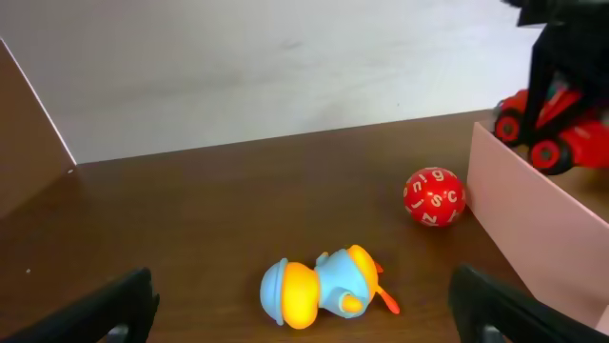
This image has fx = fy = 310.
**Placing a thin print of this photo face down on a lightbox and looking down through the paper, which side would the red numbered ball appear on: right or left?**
Left.

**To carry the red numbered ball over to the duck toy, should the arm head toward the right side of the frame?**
No.

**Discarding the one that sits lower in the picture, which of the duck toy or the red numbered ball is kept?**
The red numbered ball.

